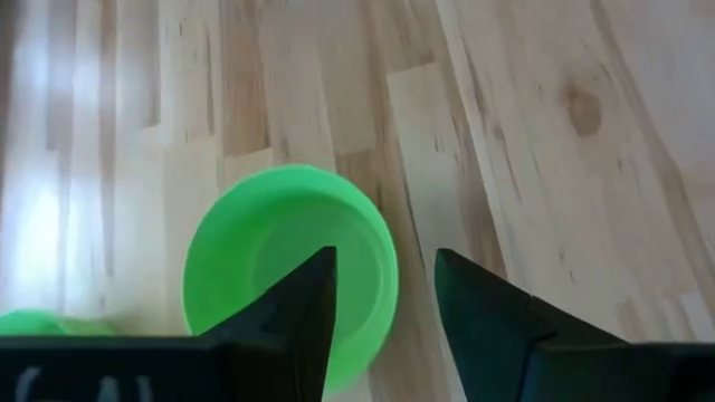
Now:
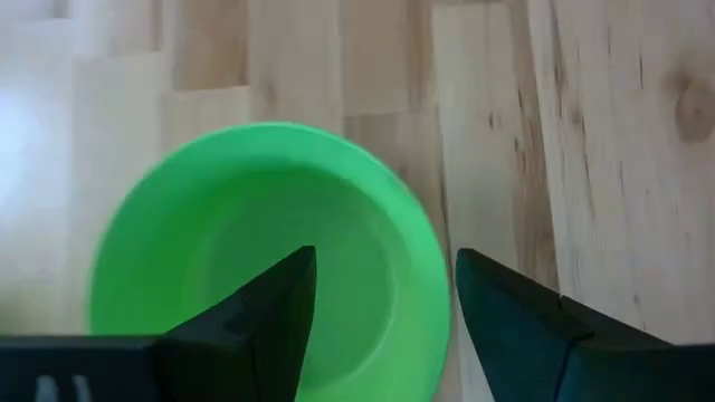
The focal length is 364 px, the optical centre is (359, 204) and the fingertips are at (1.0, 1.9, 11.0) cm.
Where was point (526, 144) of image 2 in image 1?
[463, 156]
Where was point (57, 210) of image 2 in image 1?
[158, 244]
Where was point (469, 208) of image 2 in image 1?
[429, 210]
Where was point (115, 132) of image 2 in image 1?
[190, 191]
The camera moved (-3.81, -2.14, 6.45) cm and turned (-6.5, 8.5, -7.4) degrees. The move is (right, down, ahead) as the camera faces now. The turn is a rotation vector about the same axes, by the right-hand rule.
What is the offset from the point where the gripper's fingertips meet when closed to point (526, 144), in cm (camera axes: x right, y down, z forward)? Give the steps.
Same point in image 1: (463, 156)
Lens distortion: small
Without the rotation = (463, 156) rotated by (6.5, -8.5, 7.4) degrees = (416, 126)
Disparity in x = 416 - 526 = -110 px
Pixels from centre = 416 - 359 = 57 px
Depth = (focal length * move right - pixels from centre * move ahead) / disparity = (364 * (-3.81) - 57 * 6.45) / (-110) = (-1386.84 - 367.65) / (-110) = -1754.49 / (-110) = 15.9 cm
Right of the camera = (x - centre x) * depth / focal length = (526 - 359) * 15.9 / 364 = 7.3 cm
Down from the camera = (y - centre y) * depth / focal length = (144 - 204) * 15.9 / 364 = -2.6 cm
Offset = (right, down, depth) - fingertips = (7.3, -2.6, 15.9) - (1.0, 1.9, 11.0) = (6.3, -4.5, 4.9) cm
Between the fingers? no
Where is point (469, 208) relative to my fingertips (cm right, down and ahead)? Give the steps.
Same point in image 1: (429, 210)
Lens distortion: small
Without the rotation = (429, 210) rotated by (6.5, -8.5, 7.4) degrees = (376, 174)
Disparity in x = 376 - 469 = -93 px
Pixels from centre = 376 - 359 = 17 px
Depth = (focal length * move right - pixels from centre * move ahead) / disparity = (364 * (-3.81) - 17 * 6.45) / (-93) = (-1386.84 - 109.65) / (-93) = -1496.49 / (-93) = 16.1 cm
Right of the camera = (x - centre x) * depth / focal length = (469 - 359) * 16.1 / 364 = 4.9 cm
Down from the camera = (y - centre y) * depth / focal length = (208 - 204) * 16.1 / 364 = 0.2 cm
Offset = (right, down, depth) - fingertips = (4.9, 0.2, 16.1) - (1.0, 1.9, 11.0) = (3.9, -1.7, 5.1) cm
Between the fingers? no
